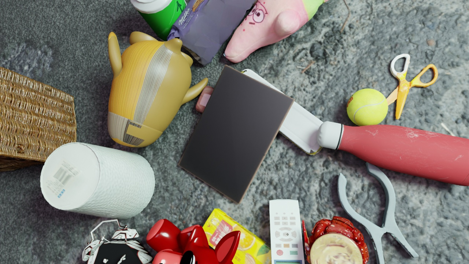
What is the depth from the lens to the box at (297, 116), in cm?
62.0
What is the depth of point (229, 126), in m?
0.601
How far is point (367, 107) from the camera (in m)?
0.538
